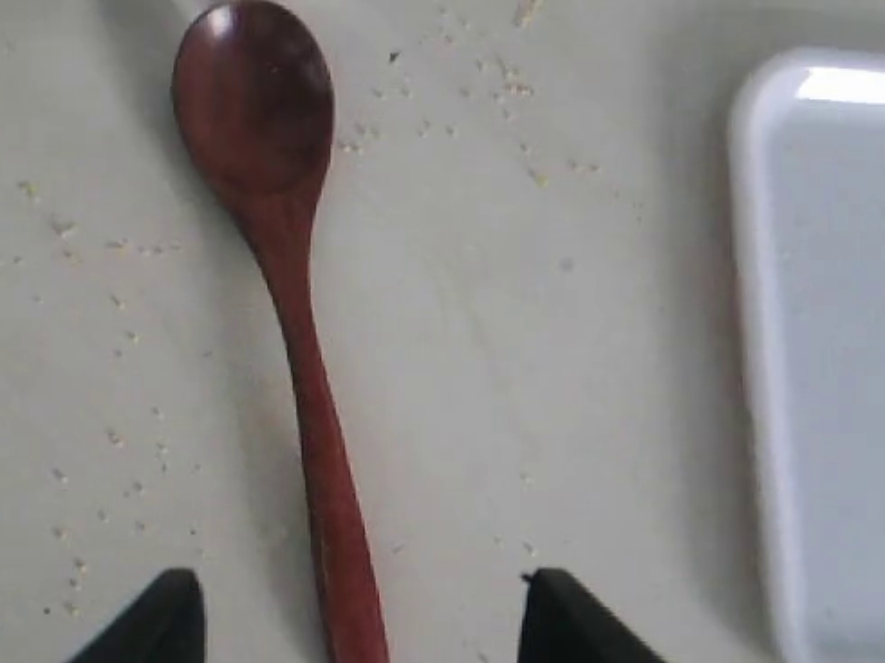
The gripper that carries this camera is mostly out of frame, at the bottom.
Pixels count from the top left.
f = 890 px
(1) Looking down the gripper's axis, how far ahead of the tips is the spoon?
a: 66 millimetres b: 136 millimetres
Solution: b
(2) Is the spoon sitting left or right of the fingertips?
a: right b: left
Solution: b
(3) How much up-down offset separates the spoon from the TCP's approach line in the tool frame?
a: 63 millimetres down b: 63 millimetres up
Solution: b
